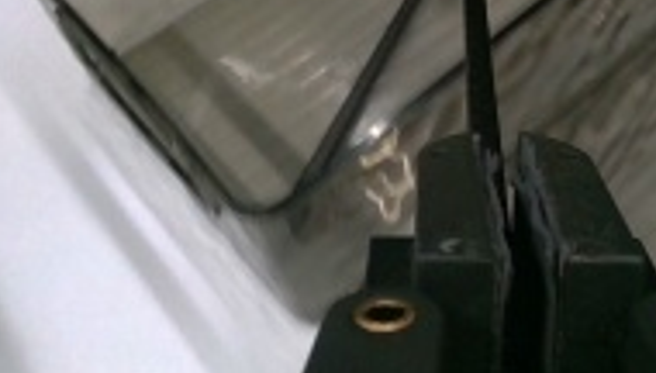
| closest to lens, the surface at (288,74) or the surface at (519,50) | the surface at (519,50) |
| Euclidean the surface at (208,5)–the surface at (457,22) | 106 mm |
| more distant: the surface at (208,5) or the surface at (637,143) | the surface at (208,5) |
| 3D distance between the surface at (519,50) and the surface at (637,143) | 79 mm |
| the surface at (457,22) depth from viewpoint | 293 mm |
| range the surface at (112,229) to the surface at (184,291) | 39 mm |
| depth of the surface at (112,229) | 273 mm |
| the surface at (184,291) observed depth | 254 mm |
